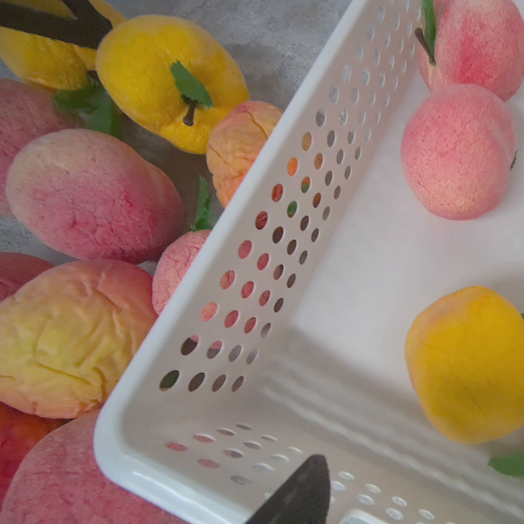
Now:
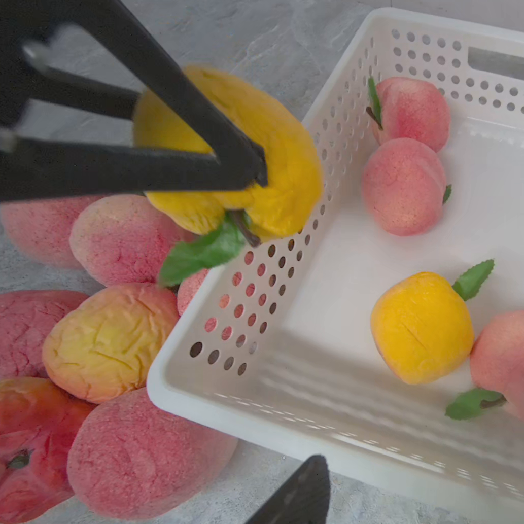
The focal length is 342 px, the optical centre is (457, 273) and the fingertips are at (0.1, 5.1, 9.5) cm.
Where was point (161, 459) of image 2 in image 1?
out of view
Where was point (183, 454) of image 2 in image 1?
[153, 519]
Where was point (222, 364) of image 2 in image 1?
[210, 386]
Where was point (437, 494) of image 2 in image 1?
out of view
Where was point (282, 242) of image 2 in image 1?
[292, 221]
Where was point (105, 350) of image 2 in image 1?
[50, 362]
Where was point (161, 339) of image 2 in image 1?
[129, 347]
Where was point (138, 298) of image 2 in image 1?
[96, 286]
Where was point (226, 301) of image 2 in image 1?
[212, 309]
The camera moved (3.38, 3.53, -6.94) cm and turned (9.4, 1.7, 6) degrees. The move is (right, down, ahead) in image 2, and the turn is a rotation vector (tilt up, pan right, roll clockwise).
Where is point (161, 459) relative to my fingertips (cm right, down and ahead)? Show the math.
Match in image 1: out of view, so can't triangulate
Depth ~ 18.2 cm
Right of the camera ~ -15.8 cm
Down from the camera ~ 9.2 cm
Offset = (right, down, depth) - fingertips = (-15.8, 9.2, 18.2) - (0.1, 5.1, 9.5) = (-15.9, 4.1, 8.7) cm
Between the fingers? no
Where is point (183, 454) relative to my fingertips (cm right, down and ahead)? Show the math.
Match in image 1: (153, 519)
Lens distortion: small
With the camera's turn undone = (153, 519) rotated by (-9.4, -1.7, -6) degrees = (118, 666)
Shift in y = 666 - 454 = 212 px
Pixels from centre = 666 - 273 = 393 px
Depth = (focal length * move down - pixels from centre * move ahead) / shift = (342 * 3.53 - 393 * (-6.94)) / 212 = (1207.26 - (-2727.42)) / 212 = 3934.68 / 212 = 18.6 cm
Right of the camera ~ -14.9 cm
Down from the camera ~ 9.2 cm
Offset = (right, down, depth) - fingertips = (-14.9, 9.2, 18.6) - (0.1, 5.1, 9.5) = (-15.0, 4.1, 9.1) cm
Between the fingers? no
